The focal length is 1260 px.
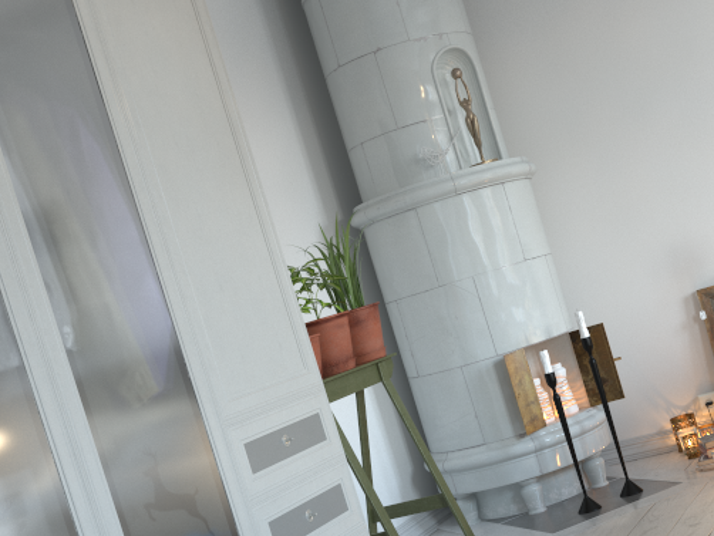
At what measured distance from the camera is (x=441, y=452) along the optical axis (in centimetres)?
494

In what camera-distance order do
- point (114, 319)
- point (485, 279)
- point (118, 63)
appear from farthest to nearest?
point (485, 279) → point (114, 319) → point (118, 63)

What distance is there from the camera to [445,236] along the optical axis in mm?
4784

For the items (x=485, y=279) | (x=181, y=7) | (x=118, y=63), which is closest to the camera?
(x=118, y=63)

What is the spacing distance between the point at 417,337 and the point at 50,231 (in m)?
1.68

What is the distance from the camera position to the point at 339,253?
13.5ft

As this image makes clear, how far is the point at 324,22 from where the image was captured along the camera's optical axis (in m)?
5.00

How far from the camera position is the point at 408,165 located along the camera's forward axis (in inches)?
191

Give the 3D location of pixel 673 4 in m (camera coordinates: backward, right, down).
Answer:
(-5.06, 1.27, -1.06)

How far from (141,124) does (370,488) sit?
1333mm

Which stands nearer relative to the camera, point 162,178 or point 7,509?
point 162,178

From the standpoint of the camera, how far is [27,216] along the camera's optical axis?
382cm

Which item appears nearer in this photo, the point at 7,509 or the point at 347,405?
the point at 7,509

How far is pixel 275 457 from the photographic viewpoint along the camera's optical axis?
9.91 ft

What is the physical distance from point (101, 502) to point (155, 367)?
1094mm

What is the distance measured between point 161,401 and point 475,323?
5.14 feet

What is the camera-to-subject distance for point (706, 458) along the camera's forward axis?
460 centimetres

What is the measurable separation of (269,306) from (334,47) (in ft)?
6.67

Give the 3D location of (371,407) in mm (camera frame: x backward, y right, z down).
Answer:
(-5031, 60, 557)

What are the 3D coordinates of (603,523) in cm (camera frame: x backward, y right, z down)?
(-423, 84, 88)

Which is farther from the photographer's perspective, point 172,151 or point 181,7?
point 181,7

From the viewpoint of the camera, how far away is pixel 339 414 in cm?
480

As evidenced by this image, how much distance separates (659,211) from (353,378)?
185 cm
